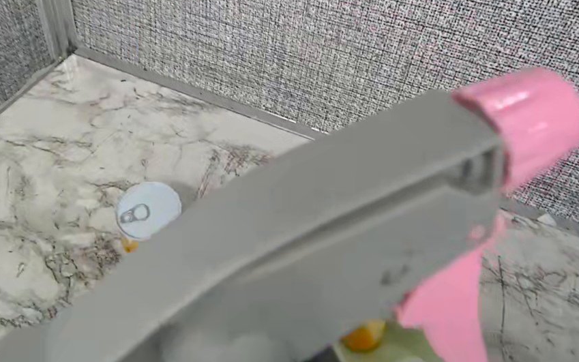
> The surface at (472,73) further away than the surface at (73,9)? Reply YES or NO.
NO
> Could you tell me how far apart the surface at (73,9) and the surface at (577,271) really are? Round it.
About 82 centimetres, straight-line.
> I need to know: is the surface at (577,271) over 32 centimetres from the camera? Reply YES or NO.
YES
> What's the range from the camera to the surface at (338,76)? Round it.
65 centimetres or so.
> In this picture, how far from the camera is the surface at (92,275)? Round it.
About 52 centimetres.
